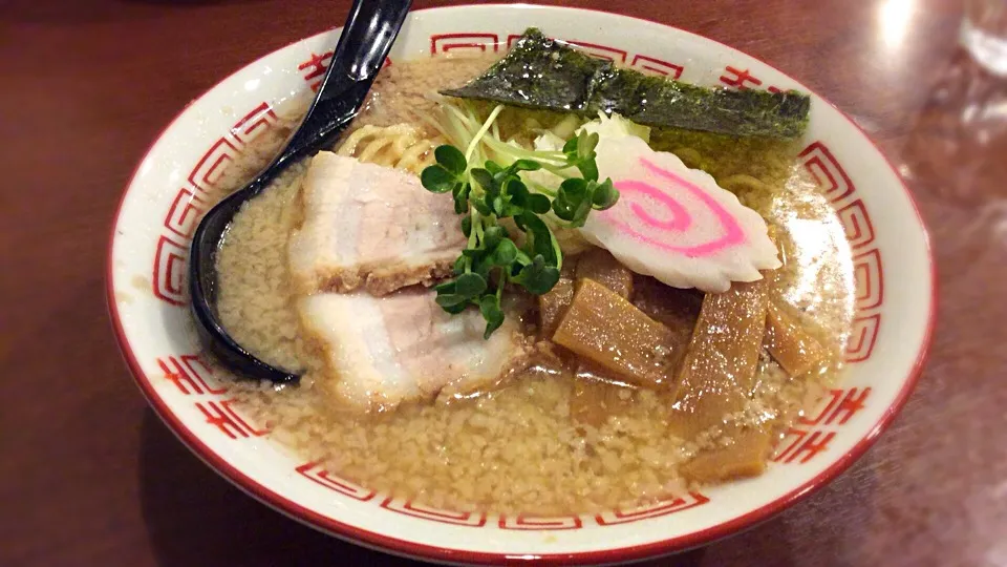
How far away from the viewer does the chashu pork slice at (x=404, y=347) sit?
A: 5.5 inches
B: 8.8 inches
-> B: 8.8 inches
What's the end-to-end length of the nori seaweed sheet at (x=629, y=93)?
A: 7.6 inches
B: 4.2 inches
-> B: 4.2 inches
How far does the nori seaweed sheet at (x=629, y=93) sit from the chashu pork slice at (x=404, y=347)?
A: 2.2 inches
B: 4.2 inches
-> B: 4.2 inches
